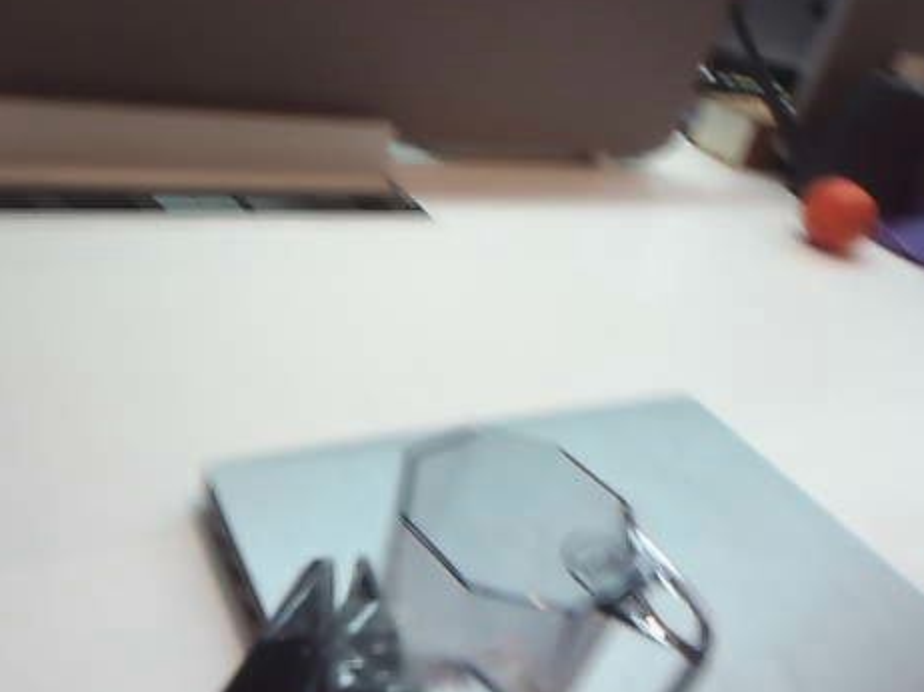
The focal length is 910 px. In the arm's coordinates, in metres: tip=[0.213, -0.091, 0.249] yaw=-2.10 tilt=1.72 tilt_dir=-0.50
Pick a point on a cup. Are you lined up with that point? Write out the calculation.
Cup: at (505, 551)
Going straight down, the gripper lands: below the picture
Error right in the picture ≈ 0.054 m
Error up in the picture ≈ 0.153 m
Picture right, in the arm's axes = (cos(yaw), sin(yaw)) = (cos(-2.10), sin(-2.10)) = (-0.505, -0.863)
Picture up, in the arm's axes = (-sin(yaw), cos(yaw)) = (0.863, -0.505)
Move = error right * picture right + error up * picture up = 0.054 * (-0.505, -0.863) + 0.153 * (0.863, -0.505) = (0.105, -0.124) m
Target = tip + move = (0.213, -0.091) + (0.105, -0.124) = (0.318, -0.215) m
Length of the move = sqrt(0.105^2 + (-0.124)^2) = 0.162 m
Lined up (within 0.02 m)? 0.162 >= 0.02, so no
